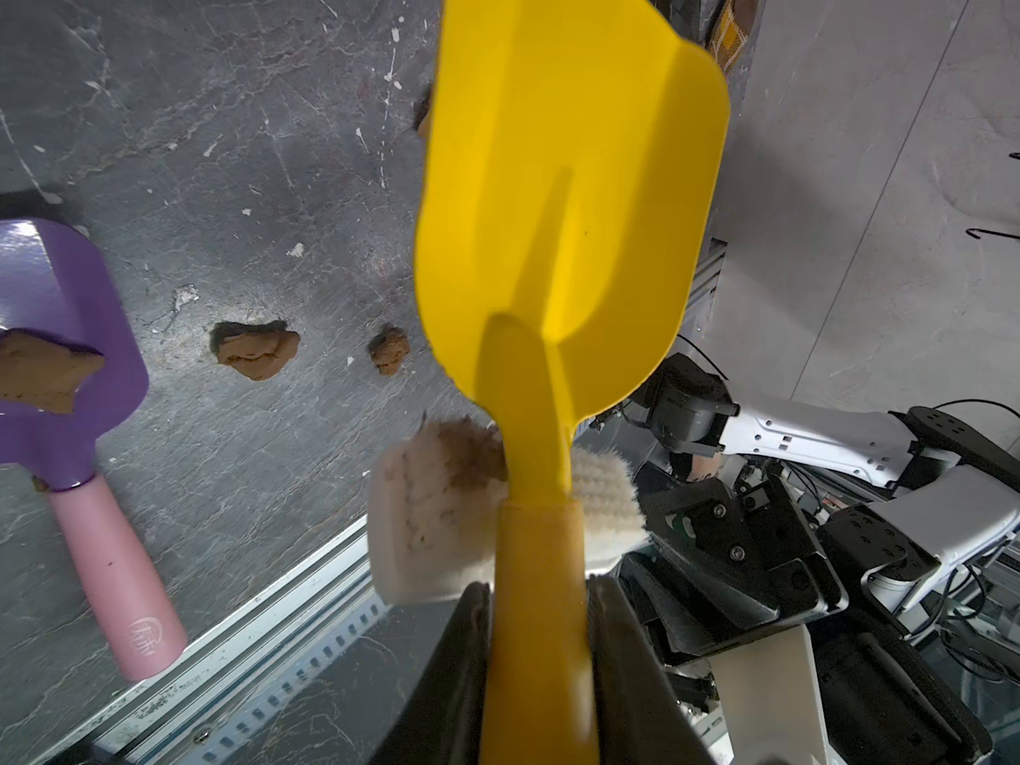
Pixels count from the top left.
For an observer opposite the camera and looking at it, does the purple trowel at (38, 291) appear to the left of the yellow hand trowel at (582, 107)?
No.
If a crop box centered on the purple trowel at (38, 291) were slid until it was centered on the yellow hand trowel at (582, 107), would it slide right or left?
Right.
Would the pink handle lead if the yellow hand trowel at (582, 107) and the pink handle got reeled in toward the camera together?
No.
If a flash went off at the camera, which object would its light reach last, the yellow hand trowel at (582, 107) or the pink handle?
The pink handle.
